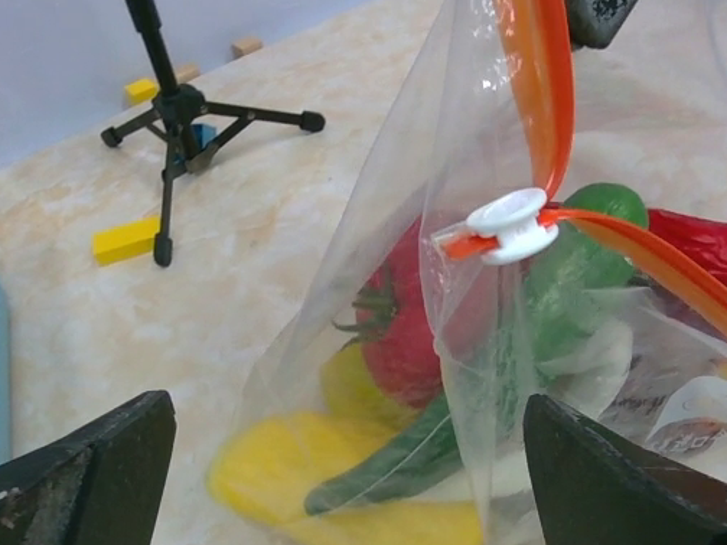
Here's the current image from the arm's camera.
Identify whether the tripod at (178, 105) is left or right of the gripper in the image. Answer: From the hand's current position, the tripod at (178, 105) is to the left.
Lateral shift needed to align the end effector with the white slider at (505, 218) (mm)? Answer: Measured sideways from the fingers, the position of the white slider at (505, 218) is 31 mm right.
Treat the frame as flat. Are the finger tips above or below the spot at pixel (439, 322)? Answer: The finger tips appear below the spot at pixel (439, 322) in the frame.
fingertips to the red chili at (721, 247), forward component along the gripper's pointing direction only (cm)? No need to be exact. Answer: Ignoring sideways offset, the red chili at (721, 247) is ahead of the fingertips along the tool axis by 8 cm.
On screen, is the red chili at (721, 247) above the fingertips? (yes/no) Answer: Yes.
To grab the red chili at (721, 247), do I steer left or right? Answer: The lateral correction needed for the red chili at (721, 247) is to the right.
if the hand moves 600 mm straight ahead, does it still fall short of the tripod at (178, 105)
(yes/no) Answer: No
